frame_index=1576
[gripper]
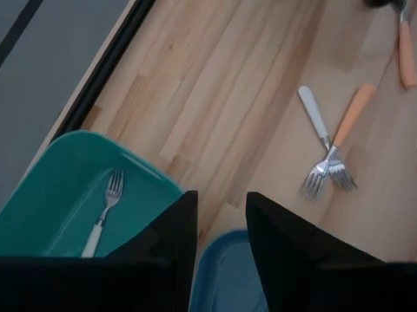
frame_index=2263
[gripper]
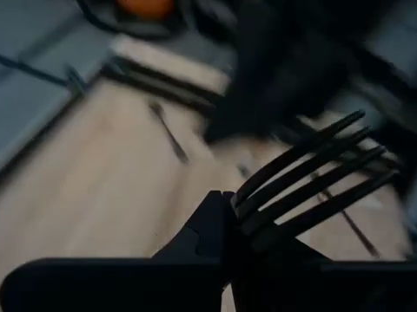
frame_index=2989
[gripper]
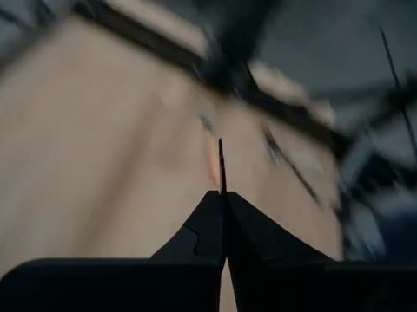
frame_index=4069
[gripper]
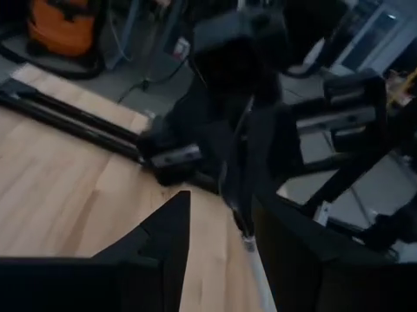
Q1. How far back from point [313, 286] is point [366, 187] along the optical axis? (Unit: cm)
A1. 318.0 centimetres

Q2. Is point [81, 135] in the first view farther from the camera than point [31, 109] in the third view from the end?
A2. no

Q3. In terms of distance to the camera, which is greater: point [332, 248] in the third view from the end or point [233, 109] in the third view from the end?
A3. point [332, 248] in the third view from the end

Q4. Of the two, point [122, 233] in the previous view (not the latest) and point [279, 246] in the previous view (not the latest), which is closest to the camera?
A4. point [279, 246] in the previous view (not the latest)

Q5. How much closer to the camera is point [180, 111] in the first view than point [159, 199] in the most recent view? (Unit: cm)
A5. 13.2 centimetres

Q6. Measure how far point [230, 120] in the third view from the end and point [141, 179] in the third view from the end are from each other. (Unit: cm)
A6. 38.3 centimetres

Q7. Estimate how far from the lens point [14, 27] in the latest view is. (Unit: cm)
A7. 237.7 centimetres

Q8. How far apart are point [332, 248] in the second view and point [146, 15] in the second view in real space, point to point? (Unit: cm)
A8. 250.4 centimetres

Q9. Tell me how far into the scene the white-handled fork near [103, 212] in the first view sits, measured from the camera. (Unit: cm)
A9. 40.4 centimetres

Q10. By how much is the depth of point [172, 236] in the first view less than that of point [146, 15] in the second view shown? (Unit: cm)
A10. 237.3 centimetres

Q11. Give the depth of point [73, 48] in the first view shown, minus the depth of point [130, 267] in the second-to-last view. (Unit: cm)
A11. 135.1 centimetres

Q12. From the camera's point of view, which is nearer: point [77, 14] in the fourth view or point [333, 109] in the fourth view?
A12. point [333, 109] in the fourth view

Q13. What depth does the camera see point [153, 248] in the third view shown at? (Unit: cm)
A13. 42.8 centimetres

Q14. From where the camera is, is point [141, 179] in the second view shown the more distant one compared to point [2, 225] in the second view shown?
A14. yes

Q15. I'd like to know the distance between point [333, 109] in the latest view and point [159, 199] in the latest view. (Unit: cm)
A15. 43.4 centimetres

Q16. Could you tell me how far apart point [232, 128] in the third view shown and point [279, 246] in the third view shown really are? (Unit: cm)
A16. 58.6 centimetres

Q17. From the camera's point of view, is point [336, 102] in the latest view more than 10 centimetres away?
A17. yes

